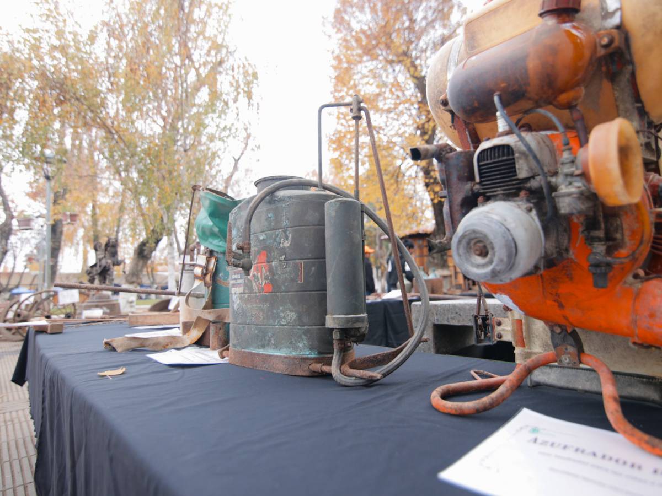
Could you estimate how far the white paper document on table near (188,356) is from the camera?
about 54.2 in
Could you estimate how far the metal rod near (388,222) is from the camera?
about 44.5 in
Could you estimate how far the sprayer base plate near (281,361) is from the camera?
about 44.3 in
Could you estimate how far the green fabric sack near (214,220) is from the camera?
about 61.7 in
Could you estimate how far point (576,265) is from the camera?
about 30.0 in
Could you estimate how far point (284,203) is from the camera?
about 45.6 in
